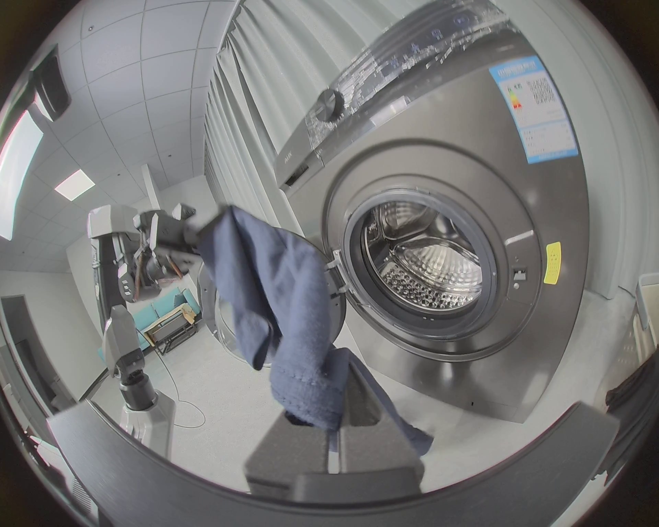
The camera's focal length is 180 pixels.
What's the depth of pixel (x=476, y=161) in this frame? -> 0.158 metres
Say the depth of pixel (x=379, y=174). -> 0.277 metres
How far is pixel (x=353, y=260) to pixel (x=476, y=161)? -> 0.333 metres
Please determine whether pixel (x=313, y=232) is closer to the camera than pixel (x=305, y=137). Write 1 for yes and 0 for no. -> 0
